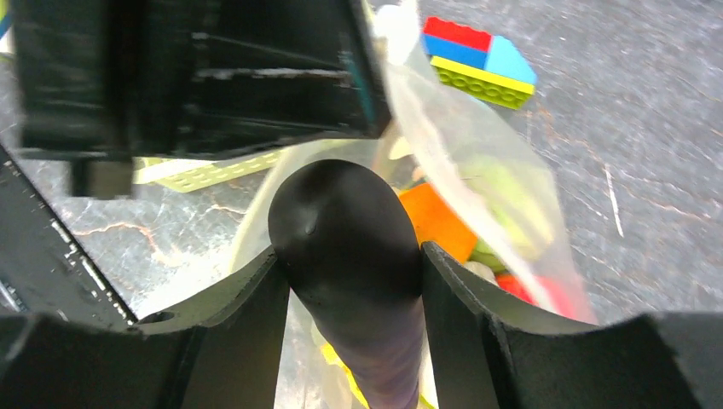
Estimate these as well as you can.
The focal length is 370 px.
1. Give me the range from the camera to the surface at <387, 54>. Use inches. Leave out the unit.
4.5
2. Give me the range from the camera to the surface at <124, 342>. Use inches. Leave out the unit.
1.7
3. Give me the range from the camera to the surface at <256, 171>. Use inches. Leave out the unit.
13.2
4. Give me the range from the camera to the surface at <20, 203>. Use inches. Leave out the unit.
12.8
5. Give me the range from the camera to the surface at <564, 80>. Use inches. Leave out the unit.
14.5
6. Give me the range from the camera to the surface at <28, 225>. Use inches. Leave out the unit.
12.7
